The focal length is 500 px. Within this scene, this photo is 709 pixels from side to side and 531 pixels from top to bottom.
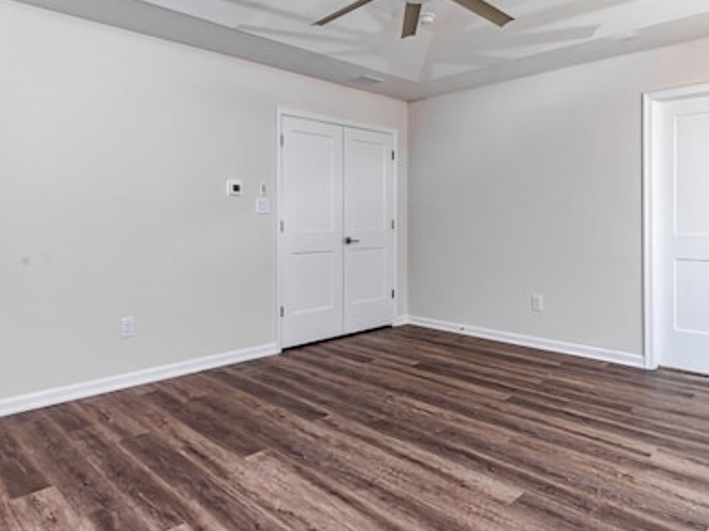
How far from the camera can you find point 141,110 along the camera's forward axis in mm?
3443

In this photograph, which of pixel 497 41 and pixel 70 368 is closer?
pixel 70 368

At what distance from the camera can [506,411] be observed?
3140 millimetres

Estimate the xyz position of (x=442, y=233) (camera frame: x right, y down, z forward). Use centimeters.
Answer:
(90, -36, 524)

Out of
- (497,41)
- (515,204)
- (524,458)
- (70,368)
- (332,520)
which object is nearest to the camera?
(332,520)

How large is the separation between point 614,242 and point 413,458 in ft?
8.79

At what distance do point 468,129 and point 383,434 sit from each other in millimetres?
3292

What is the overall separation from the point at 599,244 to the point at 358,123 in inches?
96.9

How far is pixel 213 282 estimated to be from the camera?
395 cm

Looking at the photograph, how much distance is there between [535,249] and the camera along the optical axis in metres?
4.56

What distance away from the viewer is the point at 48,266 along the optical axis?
3.11 meters

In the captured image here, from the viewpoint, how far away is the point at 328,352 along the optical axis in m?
4.46

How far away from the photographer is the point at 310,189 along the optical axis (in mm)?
4574

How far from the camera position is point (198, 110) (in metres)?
3.75

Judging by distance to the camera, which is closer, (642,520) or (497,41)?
(642,520)

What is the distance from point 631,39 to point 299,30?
242 cm

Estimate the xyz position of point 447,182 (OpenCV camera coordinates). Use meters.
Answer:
(0.95, -0.88, 5.14)

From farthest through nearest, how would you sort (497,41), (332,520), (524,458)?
(497,41) → (524,458) → (332,520)

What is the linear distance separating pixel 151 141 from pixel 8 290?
1343mm

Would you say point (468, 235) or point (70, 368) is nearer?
point (70, 368)

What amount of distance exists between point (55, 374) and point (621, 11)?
4.47 metres

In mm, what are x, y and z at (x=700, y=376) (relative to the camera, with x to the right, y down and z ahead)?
(2526, 791, 3840)

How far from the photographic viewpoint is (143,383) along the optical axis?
3.55m
